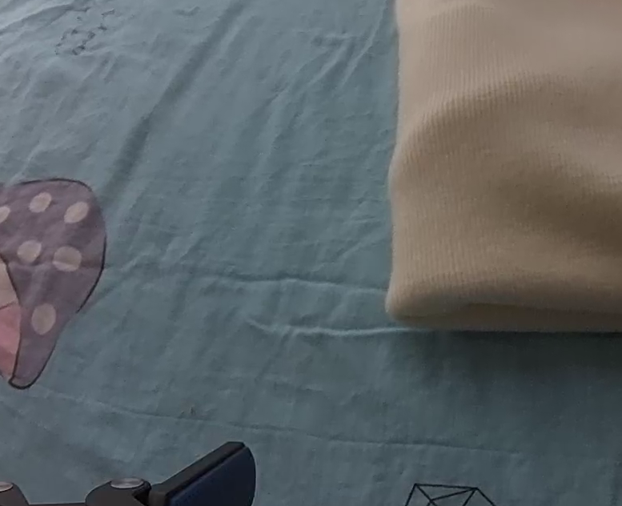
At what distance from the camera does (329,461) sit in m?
0.203

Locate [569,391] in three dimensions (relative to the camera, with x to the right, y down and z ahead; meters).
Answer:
(0.092, 0.050, 0.197)

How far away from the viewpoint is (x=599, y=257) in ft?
0.605

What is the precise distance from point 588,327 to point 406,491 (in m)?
0.089

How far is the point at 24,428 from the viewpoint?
236mm

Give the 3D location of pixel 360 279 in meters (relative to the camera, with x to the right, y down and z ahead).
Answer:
(0.020, 0.011, 0.244)

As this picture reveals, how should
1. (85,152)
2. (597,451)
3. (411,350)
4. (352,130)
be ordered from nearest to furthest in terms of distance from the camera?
(597,451), (411,350), (352,130), (85,152)

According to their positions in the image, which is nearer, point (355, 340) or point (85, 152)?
point (355, 340)

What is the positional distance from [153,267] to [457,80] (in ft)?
0.513

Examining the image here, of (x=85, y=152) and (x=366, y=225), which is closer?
(x=366, y=225)

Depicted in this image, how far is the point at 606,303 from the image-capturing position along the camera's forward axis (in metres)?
0.185

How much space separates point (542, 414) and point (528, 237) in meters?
0.064

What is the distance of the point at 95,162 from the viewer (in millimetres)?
328

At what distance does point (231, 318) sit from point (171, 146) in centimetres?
12.0

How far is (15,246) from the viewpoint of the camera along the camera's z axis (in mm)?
303

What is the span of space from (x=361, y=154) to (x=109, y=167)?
0.143 meters

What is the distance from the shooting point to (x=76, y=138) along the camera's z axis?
1.139ft

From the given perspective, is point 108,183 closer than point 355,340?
No

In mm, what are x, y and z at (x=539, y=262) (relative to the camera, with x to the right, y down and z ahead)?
(76, 3, 190)

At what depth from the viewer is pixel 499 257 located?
0.639 ft

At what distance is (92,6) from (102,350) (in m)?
0.339

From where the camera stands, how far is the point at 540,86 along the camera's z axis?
8.39 inches

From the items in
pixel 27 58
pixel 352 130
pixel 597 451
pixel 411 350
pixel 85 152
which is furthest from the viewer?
pixel 27 58
